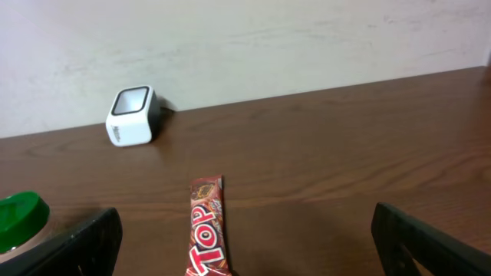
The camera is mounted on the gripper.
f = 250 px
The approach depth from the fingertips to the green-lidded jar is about 112 mm.
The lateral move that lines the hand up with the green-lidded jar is 214 mm to the left.
